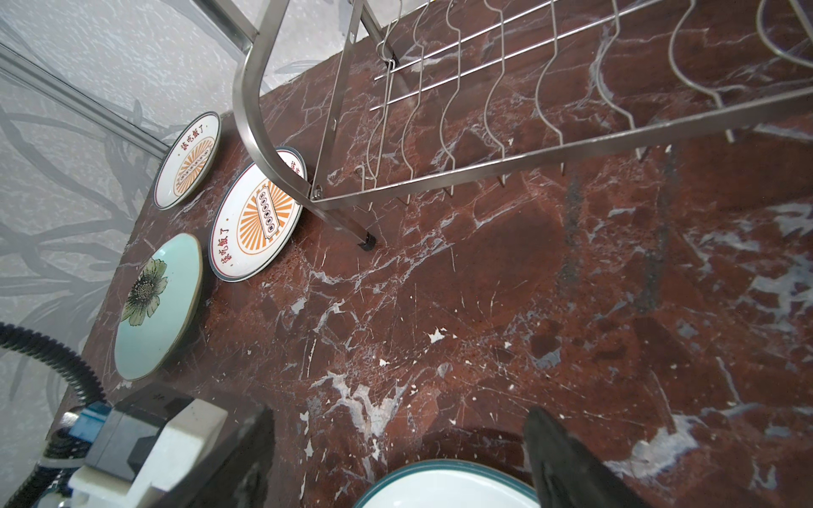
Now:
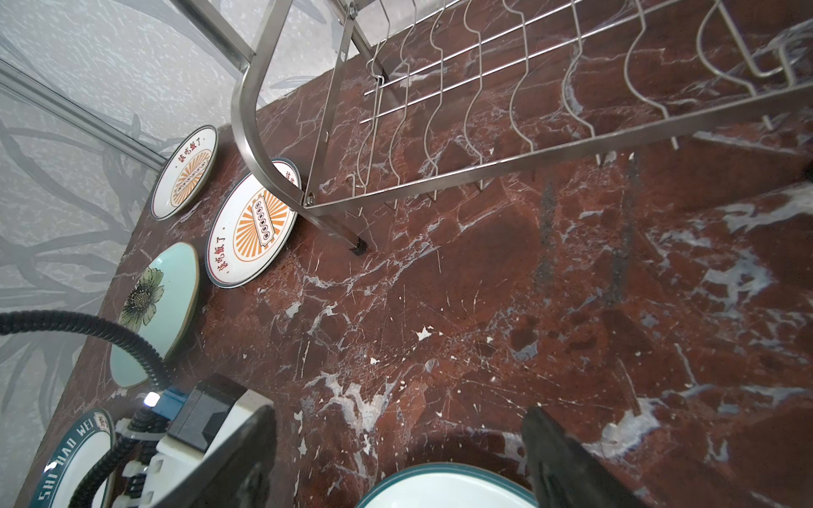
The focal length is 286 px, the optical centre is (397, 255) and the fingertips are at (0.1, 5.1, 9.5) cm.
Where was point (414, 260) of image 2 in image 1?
[426, 258]
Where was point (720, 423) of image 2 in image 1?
[767, 447]
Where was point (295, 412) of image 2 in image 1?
[301, 412]
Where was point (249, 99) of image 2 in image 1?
[252, 83]
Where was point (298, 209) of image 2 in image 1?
[303, 202]
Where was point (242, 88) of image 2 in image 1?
[244, 71]
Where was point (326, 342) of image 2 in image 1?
[333, 341]
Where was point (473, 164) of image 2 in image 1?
[490, 155]
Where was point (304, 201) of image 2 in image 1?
[311, 194]
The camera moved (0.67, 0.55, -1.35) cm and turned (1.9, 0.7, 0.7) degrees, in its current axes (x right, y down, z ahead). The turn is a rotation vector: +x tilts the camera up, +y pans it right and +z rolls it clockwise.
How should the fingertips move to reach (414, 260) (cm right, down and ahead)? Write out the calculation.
Same point in image 1: (426, 258)
Lens distortion: small
Without the rotation = (426, 258) rotated by (-1.9, -0.7, -0.7) degrees = (423, 267)
Parallax in x = 423 - 414 = 9 px, too small to triangulate
Depth ~ 26.2 cm
Right of the camera = (x - centre x) * depth / focal length = (414 - 397) * 26.2 / 286 = 1.6 cm
Down from the camera = (y - centre y) * depth / focal length = (260 - 255) * 26.2 / 286 = 0.5 cm
From the fingertips = (right, down, depth) - fingertips = (1.6, 0.5, 26.2) - (0.1, 5.1, 9.5) = (1.5, -4.6, 16.7) cm
Is that point where the fingertips would close? no
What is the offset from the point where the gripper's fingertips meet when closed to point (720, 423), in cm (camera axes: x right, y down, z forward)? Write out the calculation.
Same point in image 1: (767, 447)
Lens distortion: small
Without the rotation = (767, 447) rotated by (-1.9, -0.7, -0.7) degrees = (768, 453)
Parallax in x = 768 - 720 = 48 px
Pixels from centre = 768 - 397 = 371 px
Depth = (focal length * move right - pixels from centre * move ahead) / parallax = (286 * 0.67 - 371 * (-1.35)) / 48 = (191.62 - (-500.85)) / 48 = 692.47 / 48 = 14.4 cm
Right of the camera ~ 16.4 cm
Down from the camera ~ 7.9 cm
From the fingertips = (right, down, depth) - fingertips = (16.4, 7.9, 14.4) - (0.1, 5.1, 9.5) = (16.3, 2.8, 4.9) cm
Is that point where the fingertips would close? no
